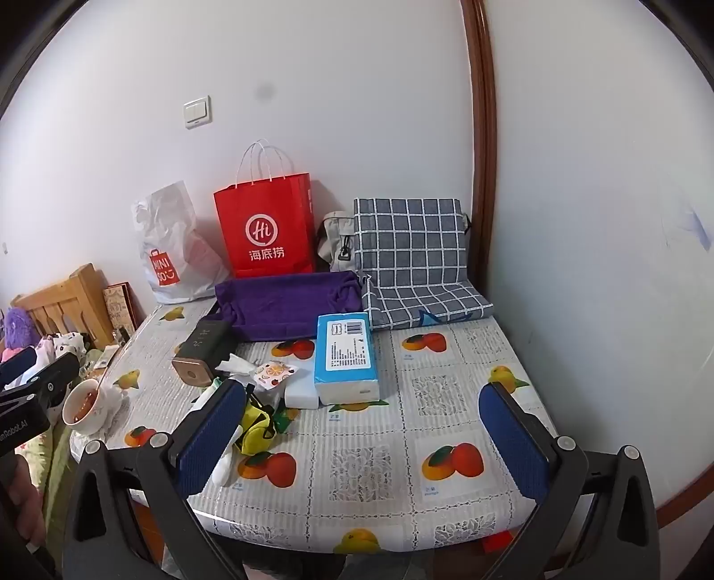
Between the spot at 278,113 and the spot at 549,250, which is at greater depth? Tell me briefly.
Answer: The spot at 278,113 is farther.
How far away does the spot at 453,85 sit from the point where this was shot? Roughly is fine. Tell me briefly.
Answer: It's roughly 0.56 m from the lens.
So how far away from us is the spot at 193,371 in this picture? Roughly is fine. Tell me briefly.
Answer: 0.39 m from the camera.
i need the depth for the spot at 239,186
Roughly is fine. Tell me briefly.
Answer: Approximately 0.58 m.
So how far away from us is the spot at 265,167 in this picture? Roughly is fine. Tell me briefly.
Answer: It's about 0.66 m away.
Estimate, in the real 3D scene, the distance from the spot at 549,250 to the spot at 373,396. Roughly is fine. Tell me briefly.
Answer: approx 0.47 m
